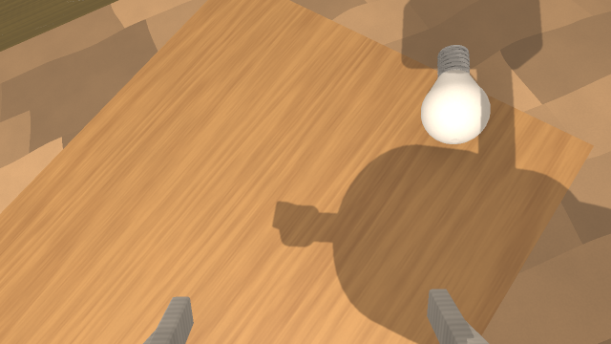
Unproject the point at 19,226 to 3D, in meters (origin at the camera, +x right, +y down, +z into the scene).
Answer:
(-0.180, 0.035, 0.235)

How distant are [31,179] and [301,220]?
7.30 inches

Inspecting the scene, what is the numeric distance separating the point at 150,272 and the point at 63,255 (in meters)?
0.06

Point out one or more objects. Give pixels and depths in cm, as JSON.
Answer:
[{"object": "bulb", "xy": [454, 100], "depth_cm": 18.2}]

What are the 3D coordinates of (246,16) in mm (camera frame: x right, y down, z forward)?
(-42, -112, 269)

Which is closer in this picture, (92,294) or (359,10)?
(92,294)

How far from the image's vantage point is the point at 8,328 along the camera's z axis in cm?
21.1

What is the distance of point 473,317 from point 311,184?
10.5 centimetres

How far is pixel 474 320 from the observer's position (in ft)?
0.58

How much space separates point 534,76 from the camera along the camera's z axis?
8.54 inches

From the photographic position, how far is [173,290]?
20.4cm

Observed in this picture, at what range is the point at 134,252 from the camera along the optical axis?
0.708ft

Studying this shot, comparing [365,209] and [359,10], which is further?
[359,10]

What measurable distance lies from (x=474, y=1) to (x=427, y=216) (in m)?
0.15

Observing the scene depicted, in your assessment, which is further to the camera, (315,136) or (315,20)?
(315,20)

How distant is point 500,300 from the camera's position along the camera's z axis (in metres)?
0.18

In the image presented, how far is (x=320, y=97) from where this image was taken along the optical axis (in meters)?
0.23

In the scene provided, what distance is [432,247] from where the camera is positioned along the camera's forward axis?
19.1 centimetres
